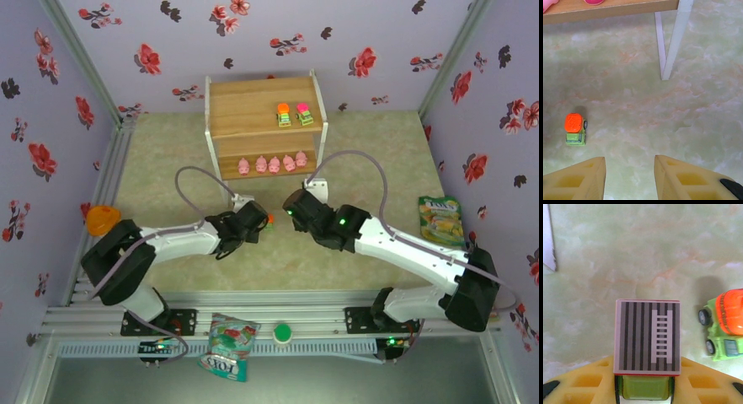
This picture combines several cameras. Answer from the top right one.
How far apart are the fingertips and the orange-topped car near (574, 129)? 16.9 cm
